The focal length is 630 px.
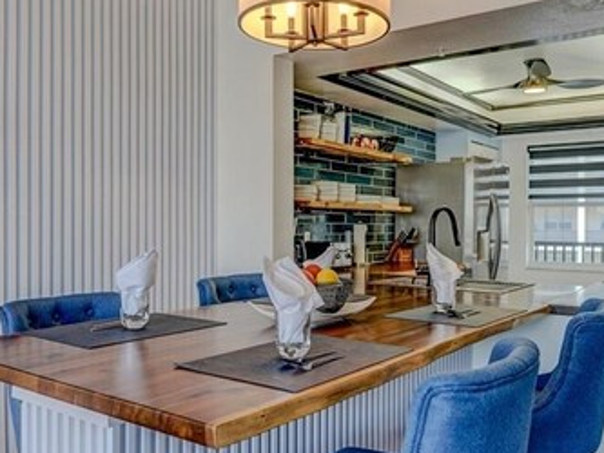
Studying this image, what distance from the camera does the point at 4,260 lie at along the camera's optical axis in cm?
276

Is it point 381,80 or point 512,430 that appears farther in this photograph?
point 381,80

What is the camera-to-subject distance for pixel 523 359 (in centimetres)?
110

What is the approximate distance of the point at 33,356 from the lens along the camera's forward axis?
1.47 metres

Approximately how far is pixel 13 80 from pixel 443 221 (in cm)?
352

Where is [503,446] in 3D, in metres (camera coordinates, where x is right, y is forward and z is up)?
(0.35, 1.08, -0.39)

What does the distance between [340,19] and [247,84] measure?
162cm

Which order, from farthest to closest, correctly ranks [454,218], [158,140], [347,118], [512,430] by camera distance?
[454,218]
[347,118]
[158,140]
[512,430]

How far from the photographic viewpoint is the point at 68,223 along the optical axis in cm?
300

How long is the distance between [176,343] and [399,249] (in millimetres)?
3588

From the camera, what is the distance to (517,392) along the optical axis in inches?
42.4

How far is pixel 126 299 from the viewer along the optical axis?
1.83 m

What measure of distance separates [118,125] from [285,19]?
1483mm

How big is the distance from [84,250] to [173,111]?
3.08 feet

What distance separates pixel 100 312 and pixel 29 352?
2.30 ft

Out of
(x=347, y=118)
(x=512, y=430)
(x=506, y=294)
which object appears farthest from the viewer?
(x=347, y=118)

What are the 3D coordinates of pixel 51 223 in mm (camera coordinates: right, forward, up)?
(-1161, 2935, 9)

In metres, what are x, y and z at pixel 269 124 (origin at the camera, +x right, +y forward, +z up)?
(-0.18, 3.52, 0.56)

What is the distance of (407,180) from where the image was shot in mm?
5451

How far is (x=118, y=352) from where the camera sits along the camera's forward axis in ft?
5.04

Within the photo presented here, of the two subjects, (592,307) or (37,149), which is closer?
(592,307)

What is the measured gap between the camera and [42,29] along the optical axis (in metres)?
2.92

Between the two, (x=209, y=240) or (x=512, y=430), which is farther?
(x=209, y=240)
